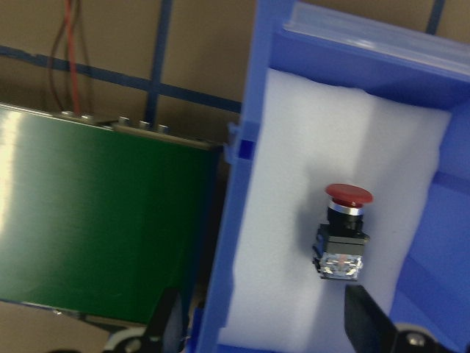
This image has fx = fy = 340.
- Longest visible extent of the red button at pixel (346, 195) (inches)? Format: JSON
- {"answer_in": 1.5}
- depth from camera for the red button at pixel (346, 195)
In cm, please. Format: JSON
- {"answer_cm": 28.1}
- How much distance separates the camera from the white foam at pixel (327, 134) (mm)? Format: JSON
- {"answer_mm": 305}
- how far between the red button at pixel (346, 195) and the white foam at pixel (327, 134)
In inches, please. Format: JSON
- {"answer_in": 2.3}
